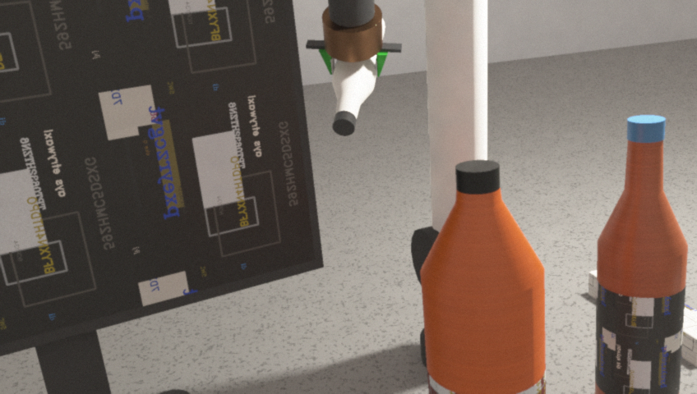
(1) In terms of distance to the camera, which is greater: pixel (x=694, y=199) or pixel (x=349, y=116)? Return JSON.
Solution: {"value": "pixel (x=694, y=199)"}
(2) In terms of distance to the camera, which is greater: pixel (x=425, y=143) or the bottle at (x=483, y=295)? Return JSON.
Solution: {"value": "pixel (x=425, y=143)"}
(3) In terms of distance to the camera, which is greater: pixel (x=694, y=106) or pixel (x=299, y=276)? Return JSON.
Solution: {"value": "pixel (x=694, y=106)"}
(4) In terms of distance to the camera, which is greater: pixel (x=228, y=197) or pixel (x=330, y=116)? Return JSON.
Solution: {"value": "pixel (x=330, y=116)"}
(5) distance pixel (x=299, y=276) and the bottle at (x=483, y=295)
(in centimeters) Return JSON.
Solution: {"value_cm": 65.0}
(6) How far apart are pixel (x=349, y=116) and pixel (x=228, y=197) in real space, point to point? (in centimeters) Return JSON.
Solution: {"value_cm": 28.3}
